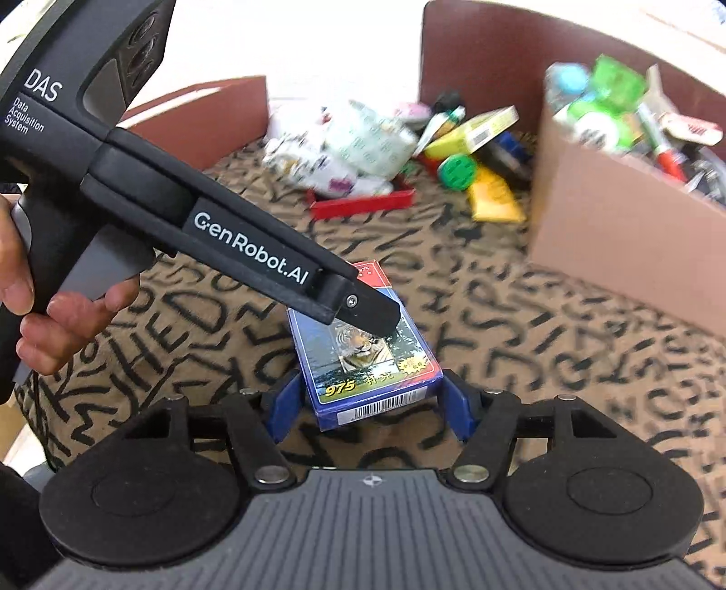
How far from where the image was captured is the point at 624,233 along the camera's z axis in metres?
0.210

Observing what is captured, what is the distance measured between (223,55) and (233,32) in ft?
0.203

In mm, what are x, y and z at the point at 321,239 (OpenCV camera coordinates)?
(-45, -47, 293)

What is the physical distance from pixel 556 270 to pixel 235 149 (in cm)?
47.1

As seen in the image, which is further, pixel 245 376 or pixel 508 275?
pixel 508 275

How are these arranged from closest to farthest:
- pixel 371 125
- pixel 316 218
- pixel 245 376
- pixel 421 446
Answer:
pixel 421 446 < pixel 245 376 < pixel 371 125 < pixel 316 218

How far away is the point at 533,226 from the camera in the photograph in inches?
11.21

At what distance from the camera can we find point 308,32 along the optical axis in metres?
0.476

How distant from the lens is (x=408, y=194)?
327mm

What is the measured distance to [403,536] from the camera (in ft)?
0.138

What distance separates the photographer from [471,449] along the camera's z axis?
6.5 centimetres

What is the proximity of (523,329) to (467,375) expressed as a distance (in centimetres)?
6.1

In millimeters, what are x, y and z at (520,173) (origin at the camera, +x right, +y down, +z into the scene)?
(180, -146, 365)

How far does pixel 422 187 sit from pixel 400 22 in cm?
32.7

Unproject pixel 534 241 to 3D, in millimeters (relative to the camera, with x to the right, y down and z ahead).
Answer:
(135, -43, 257)

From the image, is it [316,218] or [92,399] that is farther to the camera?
[316,218]

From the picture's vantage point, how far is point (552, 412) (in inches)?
3.15

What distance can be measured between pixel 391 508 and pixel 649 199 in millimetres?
265

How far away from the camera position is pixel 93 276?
0.305ft

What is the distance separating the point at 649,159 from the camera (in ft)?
0.656

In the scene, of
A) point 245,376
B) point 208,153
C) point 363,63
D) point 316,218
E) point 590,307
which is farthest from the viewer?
point 363,63

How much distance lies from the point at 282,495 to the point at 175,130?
441mm

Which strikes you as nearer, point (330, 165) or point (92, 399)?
point (92, 399)
